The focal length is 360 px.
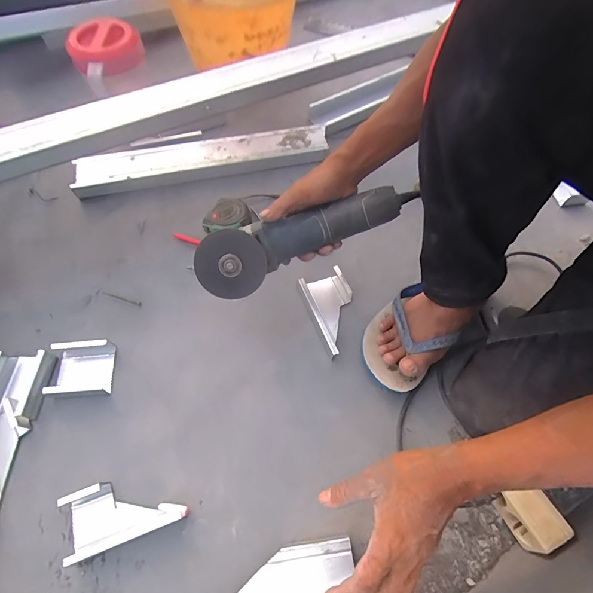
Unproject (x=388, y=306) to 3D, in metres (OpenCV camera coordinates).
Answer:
(0.155, 0.018, 0.601)

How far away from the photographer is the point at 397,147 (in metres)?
0.483

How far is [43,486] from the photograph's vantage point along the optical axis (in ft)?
1.543

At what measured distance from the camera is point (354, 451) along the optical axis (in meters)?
0.517

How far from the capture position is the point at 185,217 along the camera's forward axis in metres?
0.752

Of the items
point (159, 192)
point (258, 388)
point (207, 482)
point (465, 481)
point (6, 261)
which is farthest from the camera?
point (159, 192)

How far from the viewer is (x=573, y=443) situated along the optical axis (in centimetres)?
29.4

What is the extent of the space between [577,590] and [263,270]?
0.467m

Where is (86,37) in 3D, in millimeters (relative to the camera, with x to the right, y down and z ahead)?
(-448, -551, 759)

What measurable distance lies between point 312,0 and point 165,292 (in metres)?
1.117

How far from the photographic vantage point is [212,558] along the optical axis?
43.9 centimetres

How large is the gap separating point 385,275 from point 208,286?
1.083 feet

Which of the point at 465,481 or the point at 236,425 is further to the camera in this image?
the point at 236,425

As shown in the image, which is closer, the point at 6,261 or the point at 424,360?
the point at 424,360

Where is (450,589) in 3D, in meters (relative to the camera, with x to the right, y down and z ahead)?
(0.185, 0.353, 0.429)

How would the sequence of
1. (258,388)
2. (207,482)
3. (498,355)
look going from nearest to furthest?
(498,355)
(207,482)
(258,388)

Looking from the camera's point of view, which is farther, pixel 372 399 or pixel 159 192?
pixel 159 192

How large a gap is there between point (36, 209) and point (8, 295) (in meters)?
0.194

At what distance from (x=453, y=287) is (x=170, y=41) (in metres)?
1.083

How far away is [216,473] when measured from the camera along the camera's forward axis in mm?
486

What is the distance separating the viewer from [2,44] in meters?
0.997

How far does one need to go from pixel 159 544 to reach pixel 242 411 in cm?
18.5

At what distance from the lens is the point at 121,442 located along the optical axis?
50.4 cm
